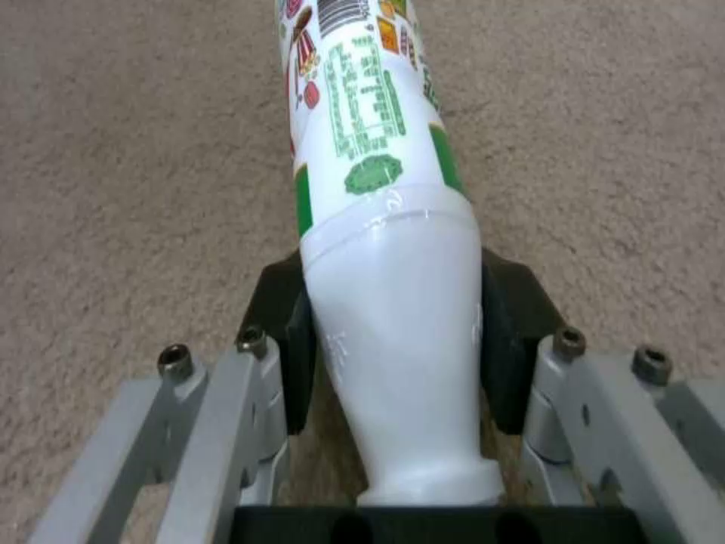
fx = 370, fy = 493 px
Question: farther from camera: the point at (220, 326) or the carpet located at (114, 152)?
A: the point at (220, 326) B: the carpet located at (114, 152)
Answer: B

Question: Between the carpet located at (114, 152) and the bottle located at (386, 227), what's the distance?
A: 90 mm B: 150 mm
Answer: B

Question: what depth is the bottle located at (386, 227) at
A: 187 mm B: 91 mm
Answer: B

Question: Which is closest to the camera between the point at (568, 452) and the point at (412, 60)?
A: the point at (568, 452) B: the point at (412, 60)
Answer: A

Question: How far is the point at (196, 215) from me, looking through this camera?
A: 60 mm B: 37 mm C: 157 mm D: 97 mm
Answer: C

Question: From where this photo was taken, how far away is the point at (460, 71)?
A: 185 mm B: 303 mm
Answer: A

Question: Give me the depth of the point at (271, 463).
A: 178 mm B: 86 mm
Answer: B

